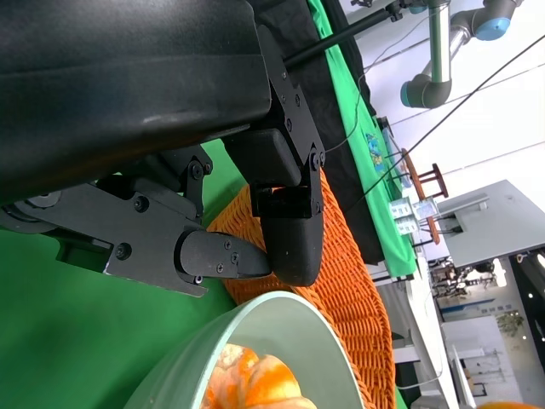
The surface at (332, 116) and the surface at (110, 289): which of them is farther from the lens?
surface at (332, 116)
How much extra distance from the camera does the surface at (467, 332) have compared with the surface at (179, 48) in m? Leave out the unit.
4.88
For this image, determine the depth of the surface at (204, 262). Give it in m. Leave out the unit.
0.13
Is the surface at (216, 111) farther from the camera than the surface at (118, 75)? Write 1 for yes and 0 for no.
1
